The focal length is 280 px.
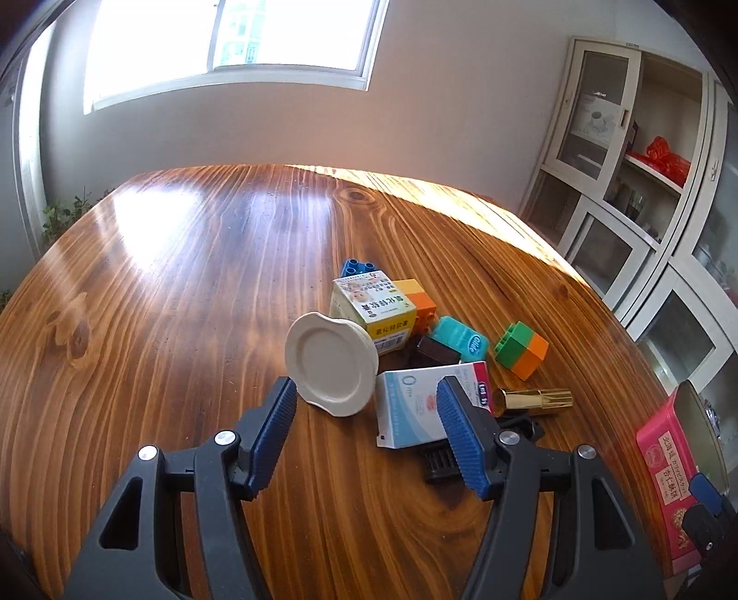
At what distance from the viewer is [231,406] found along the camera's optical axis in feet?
0.536

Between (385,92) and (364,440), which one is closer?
(364,440)

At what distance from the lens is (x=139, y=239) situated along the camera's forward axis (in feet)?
0.917

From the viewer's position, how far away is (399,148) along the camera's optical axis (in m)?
1.061

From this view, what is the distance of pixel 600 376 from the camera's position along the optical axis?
0.248 m

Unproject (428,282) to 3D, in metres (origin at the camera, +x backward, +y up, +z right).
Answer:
(-0.314, 0.030, 0.072)

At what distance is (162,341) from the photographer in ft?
0.607

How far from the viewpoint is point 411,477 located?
15.1 centimetres

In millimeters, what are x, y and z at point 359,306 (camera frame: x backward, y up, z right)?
(-191, 1, -3)

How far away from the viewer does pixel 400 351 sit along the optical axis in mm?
229

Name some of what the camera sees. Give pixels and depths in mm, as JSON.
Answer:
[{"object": "teal case", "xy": [457, 339], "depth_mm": 226}, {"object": "yellow medicine box", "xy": [376, 311], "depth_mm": 191}, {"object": "tilted white dish", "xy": [329, 364], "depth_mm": 169}, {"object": "wooden table", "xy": [185, 286], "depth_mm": 236}, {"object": "white-blue box", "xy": [418, 411], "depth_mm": 155}, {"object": "gold tube", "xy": [535, 399], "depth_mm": 185}]

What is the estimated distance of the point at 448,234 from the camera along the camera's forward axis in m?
0.430

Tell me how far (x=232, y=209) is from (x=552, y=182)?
1.570 m

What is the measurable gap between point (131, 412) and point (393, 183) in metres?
0.620

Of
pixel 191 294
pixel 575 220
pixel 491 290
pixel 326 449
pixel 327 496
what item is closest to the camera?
pixel 327 496

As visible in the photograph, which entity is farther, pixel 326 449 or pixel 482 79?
pixel 482 79

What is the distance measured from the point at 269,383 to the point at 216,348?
5.3 centimetres

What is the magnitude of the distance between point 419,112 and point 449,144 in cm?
20.1
